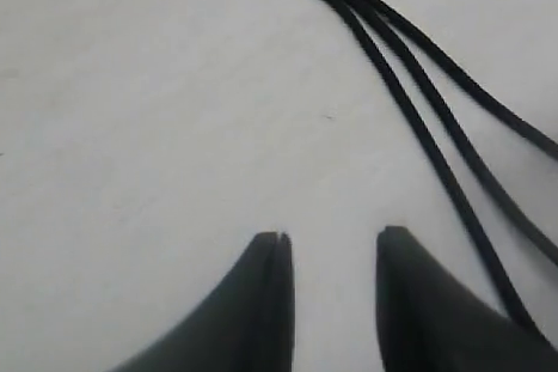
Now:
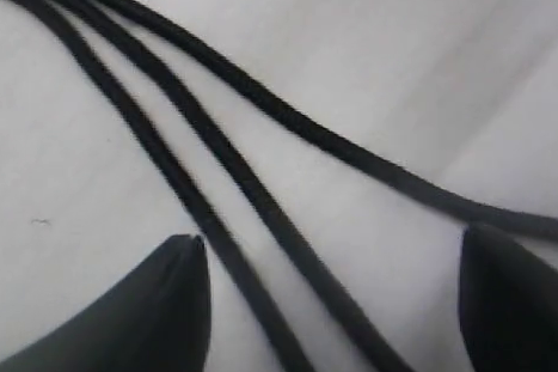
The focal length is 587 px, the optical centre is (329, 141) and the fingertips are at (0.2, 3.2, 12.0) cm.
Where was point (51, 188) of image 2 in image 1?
[334, 101]
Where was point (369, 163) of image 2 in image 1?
[528, 131]
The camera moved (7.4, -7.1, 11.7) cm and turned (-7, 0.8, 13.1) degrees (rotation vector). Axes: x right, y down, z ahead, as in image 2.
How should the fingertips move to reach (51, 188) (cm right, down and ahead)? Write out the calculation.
Same point in image 1: (334, 101)
Lens distortion: small
With the camera's turn undone = (334, 101) rotated by (7, -0.8, -13.1) degrees = (308, 29)
Disparity in x = 308 - 51 = 257 px
Pixels from centre = 308 - 329 = -21 px
Depth = (focal length * move right - pixels from centre * move ahead) / disparity = (587 * 7.4 - (-21) * 11.7) / 257 = (4343.8 - (-245.7)) / 257 = 4589.5 / 257 = 17.9 cm
Right of the camera = (x - centre x) * depth / focal length = (51 - 329) * 17.9 / 587 = -8.5 cm
Down from the camera = (y - centre y) * depth / focal length = (188 - 141) * 17.9 / 587 = 1.4 cm
From the fingertips = (right, down, depth) - fingertips = (-8.5, 1.4, 17.9) - (0.2, 3.2, 12.0) = (-8.7, -1.8, 5.9) cm
Between the fingers? no
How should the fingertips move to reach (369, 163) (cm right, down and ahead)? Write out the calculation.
Same point in image 1: (528, 131)
Lens distortion: small
With the camera's turn undone = (528, 131) rotated by (7, -0.8, -13.1) degrees = (506, 15)
Disparity in y = 15 - 163 = -148 px
Pixels from centre = 15 - 141 = -126 px
Depth = (focal length * move down - pixels from centre * move ahead) / disparity = (587 * (-7.1) - (-126) * 11.7) / (-148) = (-4167.7 - (-1474.2)) / (-148) = -2693.5 / (-148) = 18.2 cm
Right of the camera = (x - centre x) * depth / focal length = (369 - 329) * 18.2 / 587 = 1.2 cm
Down from the camera = (y - centre y) * depth / focal length = (163 - 141) * 18.2 / 587 = 0.7 cm
From the fingertips = (right, down, depth) - fingertips = (1.2, 0.7, 18.2) - (0.2, 3.2, 12.0) = (1.0, -2.5, 6.2) cm
Between the fingers? no
